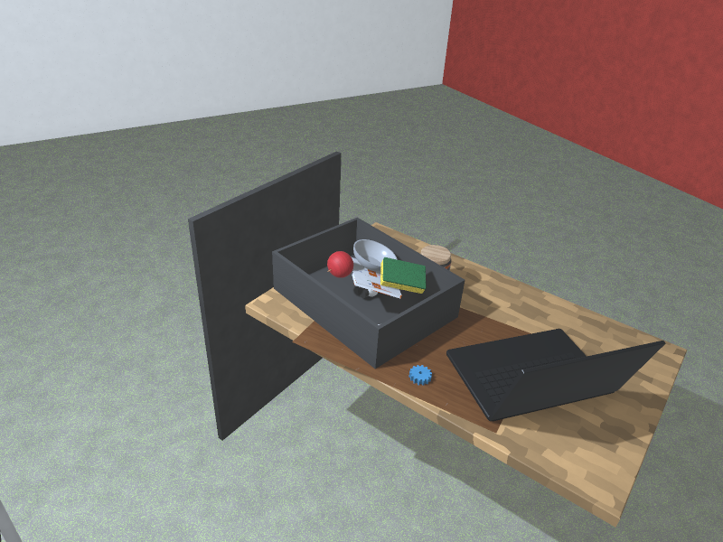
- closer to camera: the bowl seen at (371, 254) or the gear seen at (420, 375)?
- The gear is nearer.
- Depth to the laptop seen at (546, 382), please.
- I'd estimate 3.6 feet.
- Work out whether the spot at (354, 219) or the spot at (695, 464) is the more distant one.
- Probably the spot at (695, 464).
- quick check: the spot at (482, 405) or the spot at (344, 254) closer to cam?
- The nearer one is the spot at (482, 405).
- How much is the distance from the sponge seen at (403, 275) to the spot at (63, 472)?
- The distance is about 4.2 feet.
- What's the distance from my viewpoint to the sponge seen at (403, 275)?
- Maybe 4.6 feet.
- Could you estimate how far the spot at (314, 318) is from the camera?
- 4.7 feet from the camera.
